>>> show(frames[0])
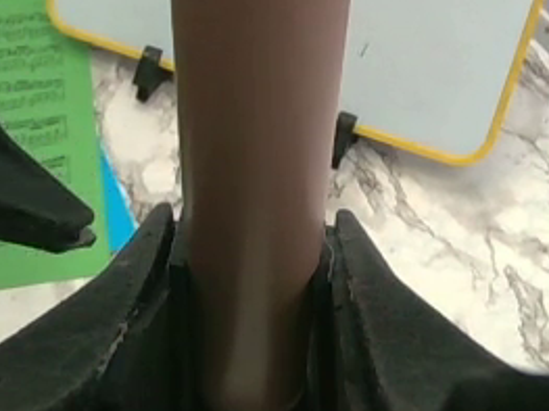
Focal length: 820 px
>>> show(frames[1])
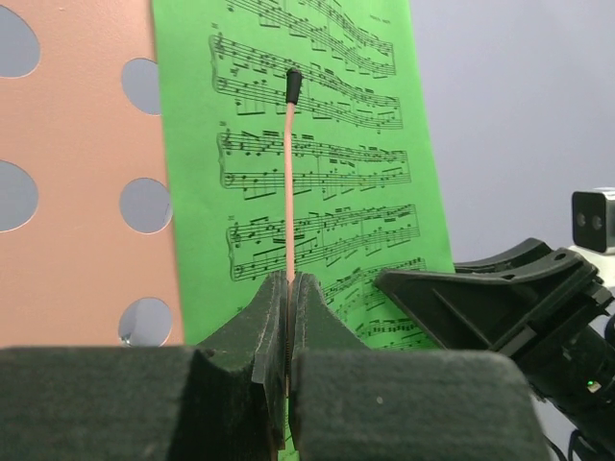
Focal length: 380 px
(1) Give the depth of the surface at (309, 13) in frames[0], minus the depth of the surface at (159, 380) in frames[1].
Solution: 0.049 m.
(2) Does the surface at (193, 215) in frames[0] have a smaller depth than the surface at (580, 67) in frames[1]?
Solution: Yes.
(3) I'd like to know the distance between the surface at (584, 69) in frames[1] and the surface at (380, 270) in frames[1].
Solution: 0.464 m.
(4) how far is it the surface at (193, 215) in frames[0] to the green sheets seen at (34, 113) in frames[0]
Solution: 0.512 m.
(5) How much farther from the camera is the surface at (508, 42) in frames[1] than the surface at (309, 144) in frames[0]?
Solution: 0.428 m.
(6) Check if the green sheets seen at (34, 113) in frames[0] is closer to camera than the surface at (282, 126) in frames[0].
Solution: No.
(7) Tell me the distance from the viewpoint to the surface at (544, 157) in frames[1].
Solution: 0.525 m.
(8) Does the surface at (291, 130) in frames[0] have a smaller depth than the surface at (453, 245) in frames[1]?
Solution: Yes.
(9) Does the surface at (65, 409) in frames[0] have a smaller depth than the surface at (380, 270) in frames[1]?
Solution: Yes.
